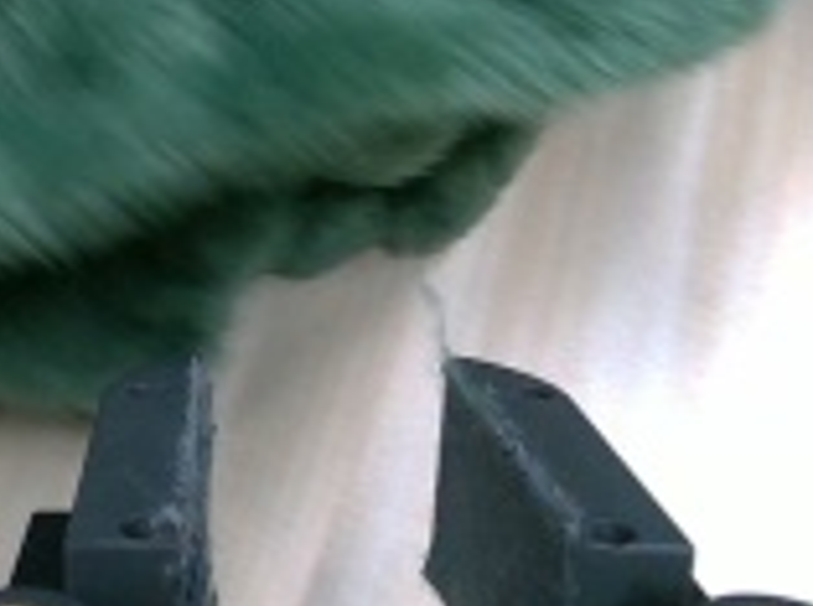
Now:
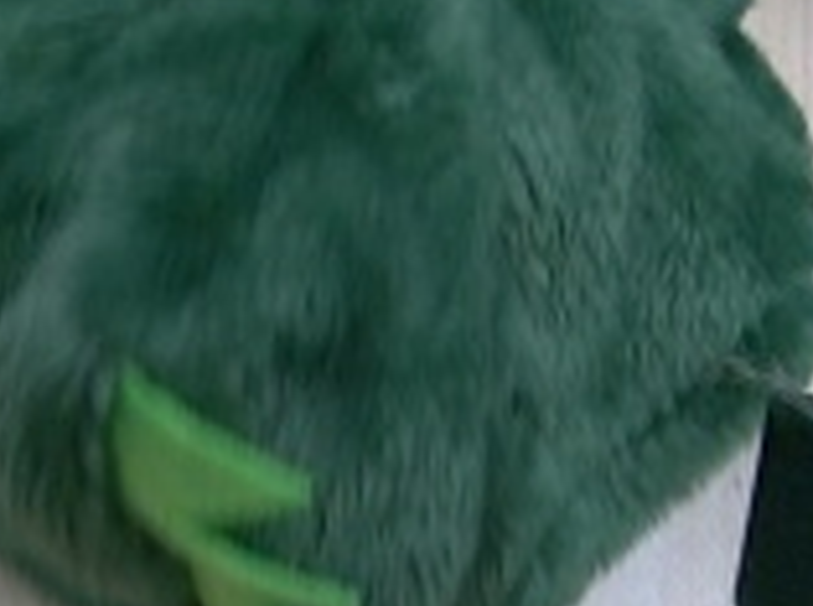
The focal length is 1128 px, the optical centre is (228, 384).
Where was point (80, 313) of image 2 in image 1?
moved
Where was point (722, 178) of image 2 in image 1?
moved
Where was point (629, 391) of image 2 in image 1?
moved
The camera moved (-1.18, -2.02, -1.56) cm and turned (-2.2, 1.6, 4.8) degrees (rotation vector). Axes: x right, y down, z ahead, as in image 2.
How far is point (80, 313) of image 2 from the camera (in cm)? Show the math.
In image 1: it moved, so can't triangulate
Estimated depth ≈ 11.7 cm
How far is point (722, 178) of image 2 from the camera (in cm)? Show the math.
In image 1: it moved, so can't triangulate
Estimated depth ≈ 13.6 cm
